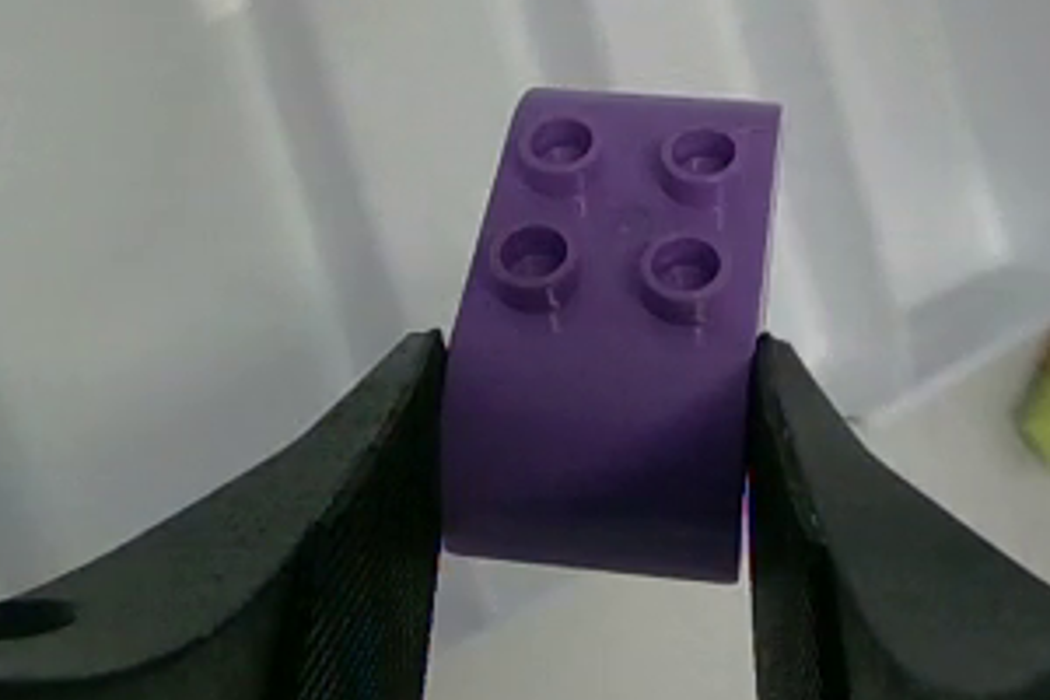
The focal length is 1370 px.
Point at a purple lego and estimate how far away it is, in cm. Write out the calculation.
Location: (607, 320)
Endpoints: (583, 565), (627, 94)
Apparent size = sqrt((627 - 583)^2 + (565 - 94)^2) = 473 px
Real size: about 5.3 cm
Depth = focal length * real size / apparent size = 1370 * 5.3 / 473 = 15.4 cm
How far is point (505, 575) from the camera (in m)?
0.357
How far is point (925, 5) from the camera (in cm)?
50.4
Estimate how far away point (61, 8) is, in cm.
31.2
